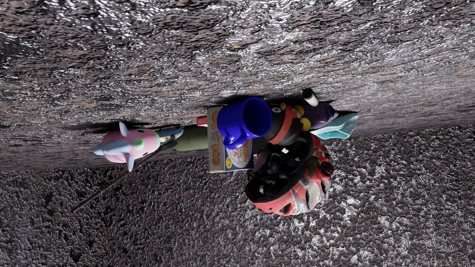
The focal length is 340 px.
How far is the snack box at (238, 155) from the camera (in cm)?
78.9
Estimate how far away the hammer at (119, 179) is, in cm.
87.2
